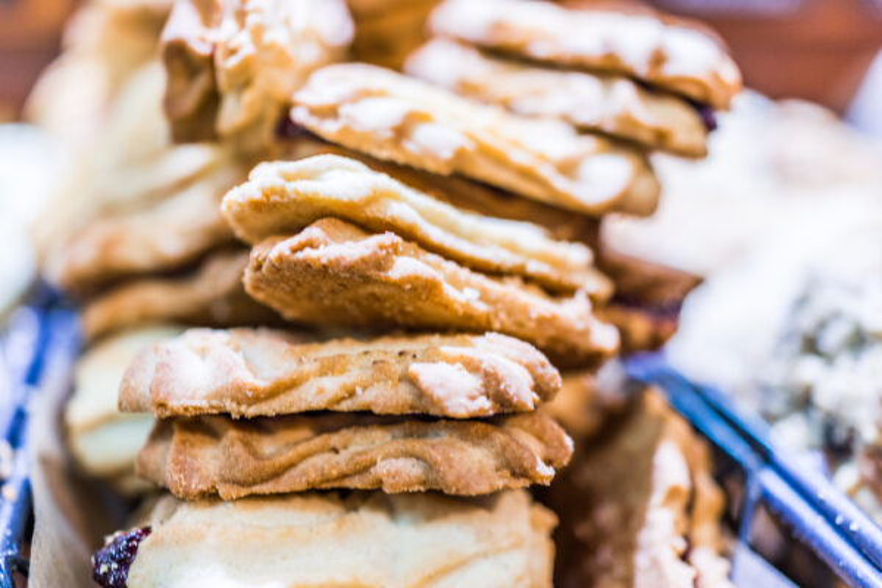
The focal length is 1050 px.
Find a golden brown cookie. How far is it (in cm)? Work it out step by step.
Position in the image: (352, 454)
Endpoints: (140, 457), (569, 452)
Size in the image = sqrt((569 - 140)**2 + (457 - 452)**2) = 429 px
Real size ~ 7.0 cm
Depth = focal length * real size / size in the image = 1050 * 7.0 / 429 = 17.1 cm
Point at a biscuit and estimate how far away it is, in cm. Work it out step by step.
Position in the image: (335, 374)
Endpoints: (128, 374), (556, 374)
Size in the image = 556 - 128 = 428 px
Real size ~ 7.0 cm
Depth = focal length * real size / size in the image = 1050 * 7.0 / 428 = 17.2 cm
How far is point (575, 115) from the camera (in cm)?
20.7
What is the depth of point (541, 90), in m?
0.210
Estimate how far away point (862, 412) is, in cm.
21.0
